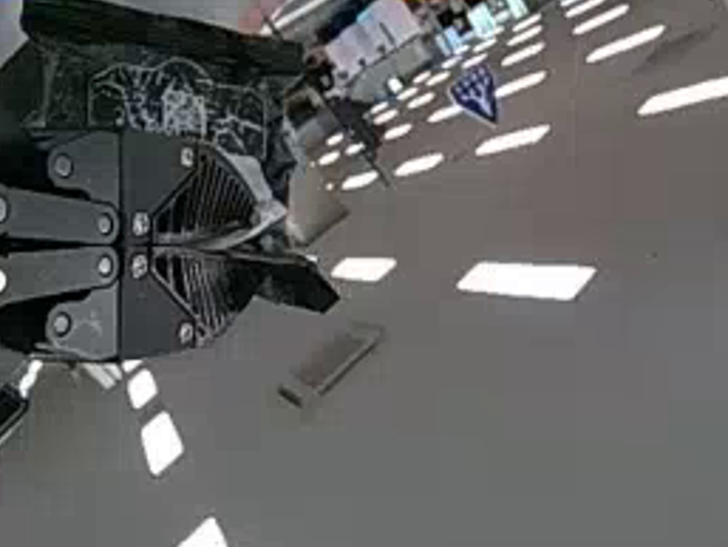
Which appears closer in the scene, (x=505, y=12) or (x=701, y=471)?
(x=701, y=471)

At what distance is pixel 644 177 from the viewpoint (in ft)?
12.773

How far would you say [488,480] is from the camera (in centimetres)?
259.6

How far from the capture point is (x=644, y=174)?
391.8 centimetres

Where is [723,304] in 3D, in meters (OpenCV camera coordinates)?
(1.562, 0.140, 2.475)

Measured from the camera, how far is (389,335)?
4.328 m

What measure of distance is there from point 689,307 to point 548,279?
1071 millimetres

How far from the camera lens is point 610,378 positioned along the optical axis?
259.0 cm

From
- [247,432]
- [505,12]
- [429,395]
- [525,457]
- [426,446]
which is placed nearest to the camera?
[525,457]

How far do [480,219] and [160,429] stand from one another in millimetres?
3023

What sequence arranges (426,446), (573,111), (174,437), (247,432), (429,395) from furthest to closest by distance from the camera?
(573,111) > (174,437) > (247,432) > (429,395) > (426,446)

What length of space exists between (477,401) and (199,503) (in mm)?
1976

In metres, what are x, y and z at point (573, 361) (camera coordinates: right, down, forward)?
(1.004, 0.423, 2.845)

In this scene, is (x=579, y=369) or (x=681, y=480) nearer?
(x=681, y=480)

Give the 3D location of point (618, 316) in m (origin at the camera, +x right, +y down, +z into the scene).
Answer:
(1.257, 0.213, 2.891)

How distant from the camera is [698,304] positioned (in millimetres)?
2581

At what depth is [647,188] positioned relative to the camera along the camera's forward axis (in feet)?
12.252

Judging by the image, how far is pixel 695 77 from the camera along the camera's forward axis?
4706mm

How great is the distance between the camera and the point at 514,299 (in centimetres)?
368.3

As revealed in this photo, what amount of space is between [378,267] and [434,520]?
3174 mm

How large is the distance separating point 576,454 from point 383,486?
40.27 inches

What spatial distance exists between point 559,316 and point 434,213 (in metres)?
2.771

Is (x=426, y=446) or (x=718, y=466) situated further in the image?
(x=426, y=446)
